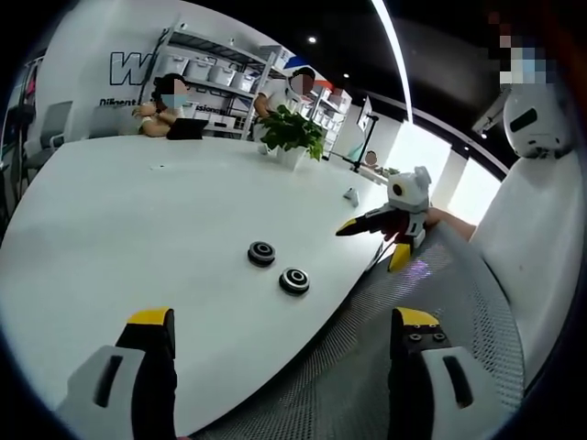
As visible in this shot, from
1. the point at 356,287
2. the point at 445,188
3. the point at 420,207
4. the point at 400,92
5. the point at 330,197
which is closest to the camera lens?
the point at 420,207

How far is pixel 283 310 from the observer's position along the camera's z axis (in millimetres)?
235

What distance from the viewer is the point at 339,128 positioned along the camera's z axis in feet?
15.60

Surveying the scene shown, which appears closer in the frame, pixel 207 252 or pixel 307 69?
pixel 207 252

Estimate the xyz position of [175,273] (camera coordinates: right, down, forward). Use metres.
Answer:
(-0.152, 0.067, 0.220)

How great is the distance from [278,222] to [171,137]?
82.3cm

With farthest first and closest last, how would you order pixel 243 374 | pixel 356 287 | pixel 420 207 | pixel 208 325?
1. pixel 356 287
2. pixel 420 207
3. pixel 208 325
4. pixel 243 374

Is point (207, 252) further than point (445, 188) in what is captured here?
No

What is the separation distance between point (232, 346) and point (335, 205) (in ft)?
1.93

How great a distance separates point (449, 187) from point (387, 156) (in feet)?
7.11

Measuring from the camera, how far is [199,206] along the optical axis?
378 millimetres

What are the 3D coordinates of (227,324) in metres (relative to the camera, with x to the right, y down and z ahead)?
(-0.071, 0.114, 0.190)

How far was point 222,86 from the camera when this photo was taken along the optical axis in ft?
5.95

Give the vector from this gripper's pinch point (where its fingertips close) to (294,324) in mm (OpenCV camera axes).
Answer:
(2, 69, 105)

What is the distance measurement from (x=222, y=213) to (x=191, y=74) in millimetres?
2155

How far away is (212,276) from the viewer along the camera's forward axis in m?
0.24

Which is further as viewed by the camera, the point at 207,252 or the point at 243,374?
the point at 207,252

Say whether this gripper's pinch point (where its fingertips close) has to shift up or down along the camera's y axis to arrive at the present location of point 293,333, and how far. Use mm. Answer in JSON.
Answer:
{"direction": "down", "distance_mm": 75}

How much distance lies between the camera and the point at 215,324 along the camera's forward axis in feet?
0.60

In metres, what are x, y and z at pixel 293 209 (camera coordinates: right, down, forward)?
(0.008, -0.037, 0.525)

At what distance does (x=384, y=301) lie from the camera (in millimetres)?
252

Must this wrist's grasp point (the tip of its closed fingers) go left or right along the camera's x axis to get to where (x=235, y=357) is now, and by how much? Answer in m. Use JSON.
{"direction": "left", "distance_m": 0.060}

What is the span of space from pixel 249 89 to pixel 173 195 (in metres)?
2.50

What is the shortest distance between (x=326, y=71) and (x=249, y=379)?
202.80 inches

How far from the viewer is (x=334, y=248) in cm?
41.3

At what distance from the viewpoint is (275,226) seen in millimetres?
414

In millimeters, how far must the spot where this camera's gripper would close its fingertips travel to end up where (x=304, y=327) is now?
128
